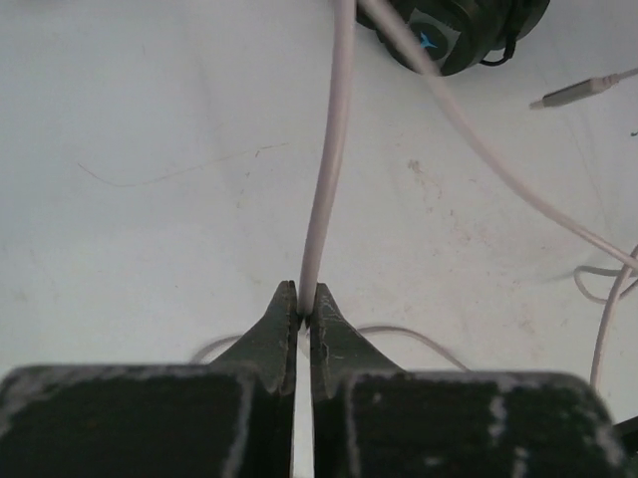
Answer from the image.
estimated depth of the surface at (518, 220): 391 millimetres
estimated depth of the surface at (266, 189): 352 millimetres
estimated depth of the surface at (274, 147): 358 millimetres
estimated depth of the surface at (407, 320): 359 millimetres
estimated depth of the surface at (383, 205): 369 millimetres
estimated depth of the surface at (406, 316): 359 millimetres
